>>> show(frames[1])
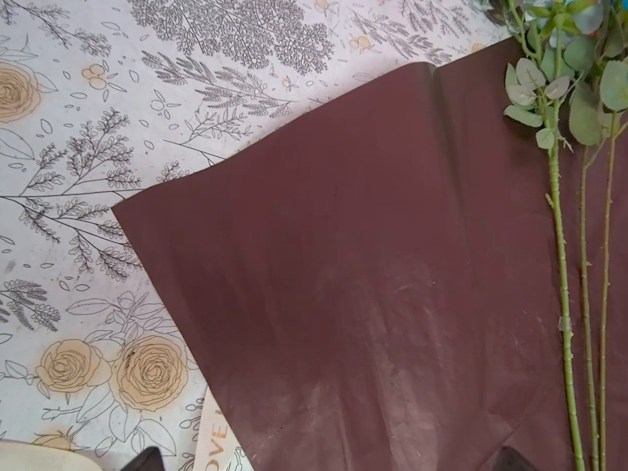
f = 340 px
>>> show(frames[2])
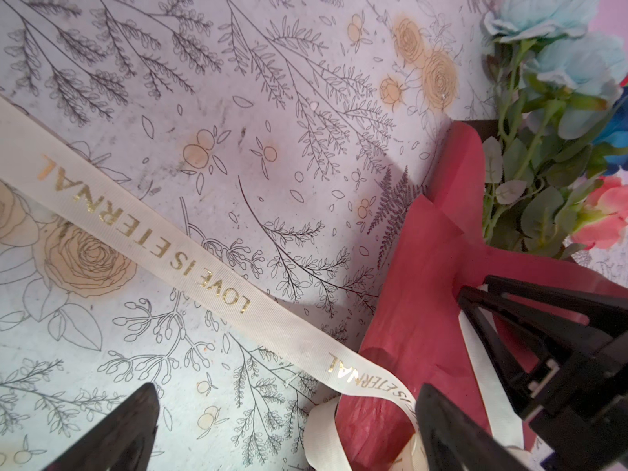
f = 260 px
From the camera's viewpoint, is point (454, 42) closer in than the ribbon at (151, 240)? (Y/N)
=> N.
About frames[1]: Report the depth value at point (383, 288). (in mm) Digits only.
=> 243
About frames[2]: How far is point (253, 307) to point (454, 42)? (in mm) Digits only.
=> 256
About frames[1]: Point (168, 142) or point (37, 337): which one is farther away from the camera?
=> point (168, 142)
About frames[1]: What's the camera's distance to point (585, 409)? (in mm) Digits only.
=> 257
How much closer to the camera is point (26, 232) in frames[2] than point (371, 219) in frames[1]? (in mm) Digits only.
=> 159
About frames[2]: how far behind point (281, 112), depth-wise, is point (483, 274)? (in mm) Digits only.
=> 69
